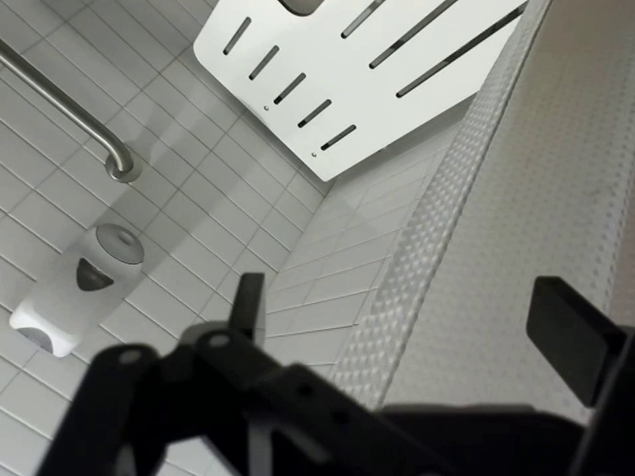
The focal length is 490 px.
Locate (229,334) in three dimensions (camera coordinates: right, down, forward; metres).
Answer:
(-0.021, 0.023, 0.115)

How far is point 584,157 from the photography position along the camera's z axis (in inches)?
13.65

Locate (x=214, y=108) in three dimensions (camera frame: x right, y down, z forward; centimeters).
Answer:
(-28.6, -36.0, 134.4)

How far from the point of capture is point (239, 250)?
4.213 feet

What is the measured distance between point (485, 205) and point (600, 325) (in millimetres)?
184

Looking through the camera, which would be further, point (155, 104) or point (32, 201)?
point (155, 104)

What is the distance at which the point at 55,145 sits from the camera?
1084 mm

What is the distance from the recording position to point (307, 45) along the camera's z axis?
1.11 metres

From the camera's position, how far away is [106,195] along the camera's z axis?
112.3 centimetres

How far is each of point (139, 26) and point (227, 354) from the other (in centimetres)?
137.8

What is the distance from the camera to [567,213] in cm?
32.2

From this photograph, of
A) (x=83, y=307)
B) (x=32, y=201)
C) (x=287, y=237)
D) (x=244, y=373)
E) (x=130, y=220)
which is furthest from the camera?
(x=287, y=237)

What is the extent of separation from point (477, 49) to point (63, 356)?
1037 mm

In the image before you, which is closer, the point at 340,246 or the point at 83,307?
the point at 83,307

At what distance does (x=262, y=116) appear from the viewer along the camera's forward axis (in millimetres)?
1365

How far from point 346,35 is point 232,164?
0.48 m

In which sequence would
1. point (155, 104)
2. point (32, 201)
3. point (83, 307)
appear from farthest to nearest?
1. point (155, 104)
2. point (32, 201)
3. point (83, 307)

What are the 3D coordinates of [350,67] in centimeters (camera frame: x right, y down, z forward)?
(7.5, -38.7, 110.3)

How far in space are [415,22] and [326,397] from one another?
991mm

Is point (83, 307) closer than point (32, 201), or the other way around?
point (83, 307)

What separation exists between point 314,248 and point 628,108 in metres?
0.91

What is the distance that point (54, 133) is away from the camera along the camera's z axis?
1088mm

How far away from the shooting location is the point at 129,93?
1213 millimetres
